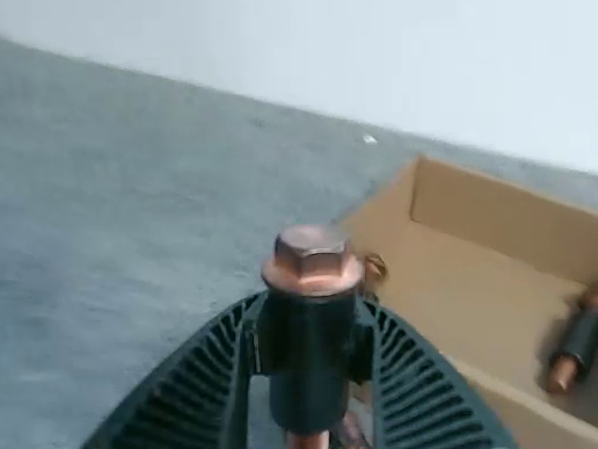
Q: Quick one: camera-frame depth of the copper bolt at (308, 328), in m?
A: The depth is 0.106 meters.
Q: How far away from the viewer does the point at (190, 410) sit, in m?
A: Roughly 0.089 meters from the viewpoint.
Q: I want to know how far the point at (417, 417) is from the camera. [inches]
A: Estimated at 3.4 inches.
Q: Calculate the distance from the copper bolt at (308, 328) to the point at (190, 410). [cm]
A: Straight line: 2.8 centimeters.
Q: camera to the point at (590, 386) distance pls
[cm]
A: 24.6 centimeters from the camera.
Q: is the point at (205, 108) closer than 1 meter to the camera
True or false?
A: True
